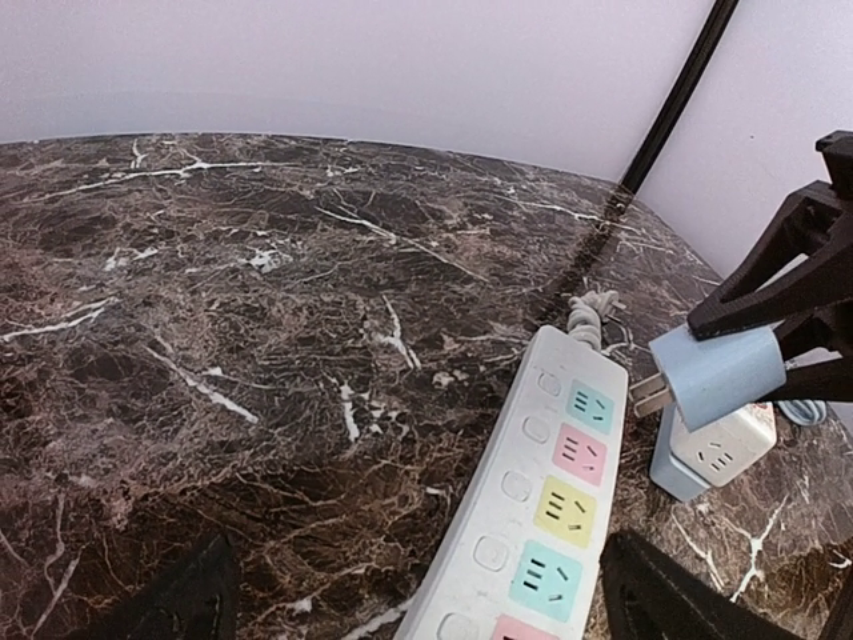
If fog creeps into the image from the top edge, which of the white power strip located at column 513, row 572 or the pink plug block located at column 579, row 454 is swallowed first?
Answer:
the pink plug block
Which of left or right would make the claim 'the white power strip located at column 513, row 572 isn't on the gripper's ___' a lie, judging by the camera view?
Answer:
right
